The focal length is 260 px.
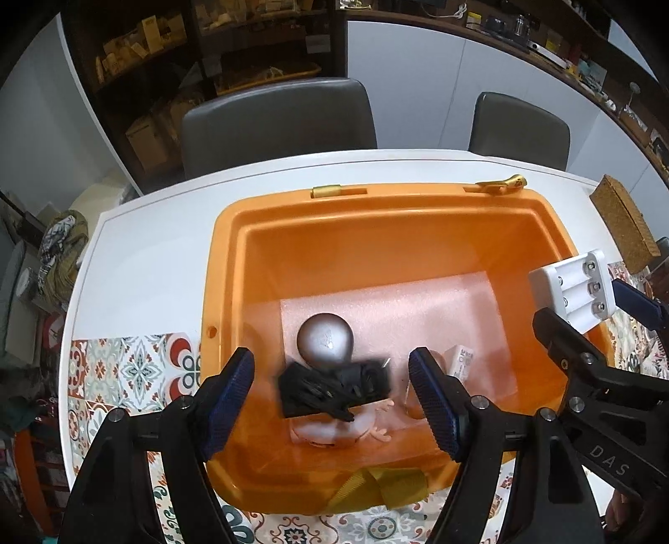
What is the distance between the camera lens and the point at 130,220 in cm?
37.4

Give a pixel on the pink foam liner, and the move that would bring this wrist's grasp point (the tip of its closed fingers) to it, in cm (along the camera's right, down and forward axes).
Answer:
(418,310), offset (9.6, -0.7, 14.0)

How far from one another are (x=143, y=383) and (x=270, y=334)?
0.681 feet

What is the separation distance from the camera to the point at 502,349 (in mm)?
244

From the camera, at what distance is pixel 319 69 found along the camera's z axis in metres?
0.66

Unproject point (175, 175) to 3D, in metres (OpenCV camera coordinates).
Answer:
(-0.642, -0.447, 0.848)

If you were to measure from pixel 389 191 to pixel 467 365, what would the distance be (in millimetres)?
169

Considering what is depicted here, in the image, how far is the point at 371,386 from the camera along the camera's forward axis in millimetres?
98

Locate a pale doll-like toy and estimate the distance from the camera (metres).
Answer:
(330,433), 0.167 metres

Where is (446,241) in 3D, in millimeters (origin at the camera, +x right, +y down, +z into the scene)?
(105, -39, 216)

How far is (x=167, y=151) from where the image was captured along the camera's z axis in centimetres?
77.9

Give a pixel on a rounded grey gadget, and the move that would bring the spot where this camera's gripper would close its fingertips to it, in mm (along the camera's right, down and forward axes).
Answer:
(325, 339), offset (-5, 15, 101)

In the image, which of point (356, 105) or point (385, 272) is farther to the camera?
point (356, 105)

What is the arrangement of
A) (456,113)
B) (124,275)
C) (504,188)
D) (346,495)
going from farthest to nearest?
(456,113)
(124,275)
(504,188)
(346,495)

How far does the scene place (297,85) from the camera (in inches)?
14.32

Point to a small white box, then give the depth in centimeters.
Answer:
[460, 360], 20.8 centimeters

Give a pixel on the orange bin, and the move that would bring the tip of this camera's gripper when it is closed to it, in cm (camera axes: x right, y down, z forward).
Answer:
(234, 268), offset (-6.3, -4.5, 2.9)

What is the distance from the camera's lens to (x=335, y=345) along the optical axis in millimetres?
231

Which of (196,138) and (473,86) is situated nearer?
(196,138)

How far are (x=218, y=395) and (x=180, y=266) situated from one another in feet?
1.01

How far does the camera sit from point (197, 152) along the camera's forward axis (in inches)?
15.46
